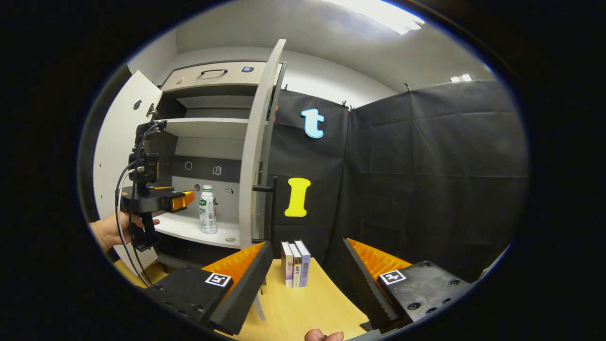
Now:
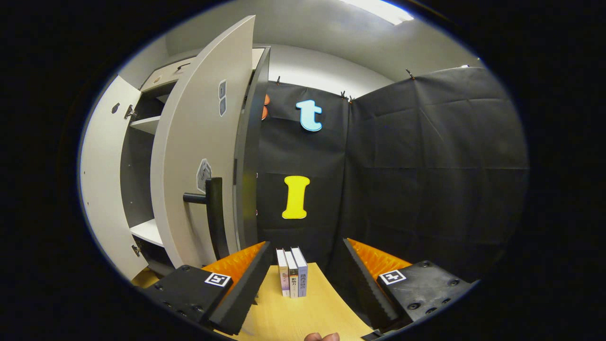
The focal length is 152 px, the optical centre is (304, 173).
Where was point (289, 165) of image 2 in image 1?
[293, 168]
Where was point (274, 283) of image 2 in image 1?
[277, 275]
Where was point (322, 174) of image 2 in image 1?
[322, 177]
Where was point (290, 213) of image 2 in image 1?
[292, 212]
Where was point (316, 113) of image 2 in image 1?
[319, 122]
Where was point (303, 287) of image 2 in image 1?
[305, 276]
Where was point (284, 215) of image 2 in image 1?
[286, 213]
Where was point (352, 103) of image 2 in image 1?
[352, 112]
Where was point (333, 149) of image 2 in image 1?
[333, 155]
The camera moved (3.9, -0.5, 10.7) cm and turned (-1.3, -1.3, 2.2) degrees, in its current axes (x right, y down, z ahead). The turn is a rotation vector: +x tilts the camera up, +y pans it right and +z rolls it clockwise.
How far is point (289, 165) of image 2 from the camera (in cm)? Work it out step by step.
Same point in image 1: (293, 168)
Lens distortion: small
With the camera's turn undone = (293, 168) rotated by (1.3, 1.3, -2.2) degrees = (296, 165)
Parallax in x = 296 - 289 = 7 px, too small to triangulate
Depth ≈ 101.0 cm
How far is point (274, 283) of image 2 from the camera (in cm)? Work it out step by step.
Same point in image 1: (277, 275)
Lens distortion: too large to triangulate
Depth ≈ 54.0 cm
